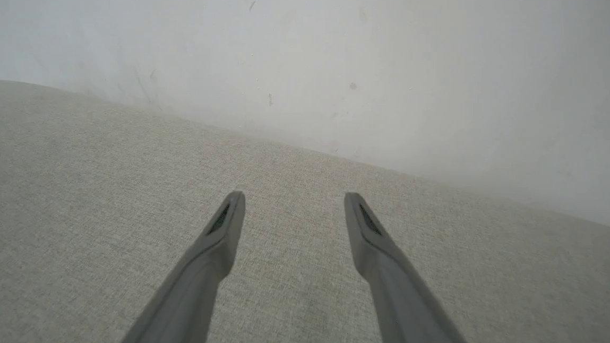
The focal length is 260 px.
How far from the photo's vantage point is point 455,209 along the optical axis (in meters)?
0.250

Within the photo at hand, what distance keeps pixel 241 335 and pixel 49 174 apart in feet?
0.714

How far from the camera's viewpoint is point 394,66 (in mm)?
331

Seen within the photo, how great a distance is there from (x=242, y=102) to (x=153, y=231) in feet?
0.966

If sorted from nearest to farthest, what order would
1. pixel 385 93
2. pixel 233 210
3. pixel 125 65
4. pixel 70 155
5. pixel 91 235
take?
pixel 233 210
pixel 91 235
pixel 70 155
pixel 385 93
pixel 125 65

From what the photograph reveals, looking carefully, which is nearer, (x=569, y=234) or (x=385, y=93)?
(x=569, y=234)

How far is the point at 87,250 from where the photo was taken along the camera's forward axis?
161 millimetres

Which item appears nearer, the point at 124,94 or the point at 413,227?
the point at 413,227

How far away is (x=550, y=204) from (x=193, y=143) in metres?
0.497

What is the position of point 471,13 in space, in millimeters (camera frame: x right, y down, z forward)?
(178, -170, 276)

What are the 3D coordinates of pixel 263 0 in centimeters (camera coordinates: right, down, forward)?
(-5.4, -21.9, 32.5)

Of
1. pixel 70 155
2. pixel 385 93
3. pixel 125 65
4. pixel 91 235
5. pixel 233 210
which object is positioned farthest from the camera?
pixel 125 65

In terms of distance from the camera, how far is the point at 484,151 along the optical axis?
0.364 meters

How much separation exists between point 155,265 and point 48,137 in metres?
0.226

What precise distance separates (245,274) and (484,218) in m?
0.219

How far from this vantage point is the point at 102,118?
308 millimetres

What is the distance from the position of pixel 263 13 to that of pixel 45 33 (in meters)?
0.470

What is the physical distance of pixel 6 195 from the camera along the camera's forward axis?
0.611 feet

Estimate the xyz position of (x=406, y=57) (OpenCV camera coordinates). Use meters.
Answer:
(0.124, -0.140, 0.320)

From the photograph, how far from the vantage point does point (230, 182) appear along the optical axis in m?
0.234

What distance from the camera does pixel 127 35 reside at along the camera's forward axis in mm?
414

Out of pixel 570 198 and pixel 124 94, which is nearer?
pixel 570 198

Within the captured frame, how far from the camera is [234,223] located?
3.67 inches
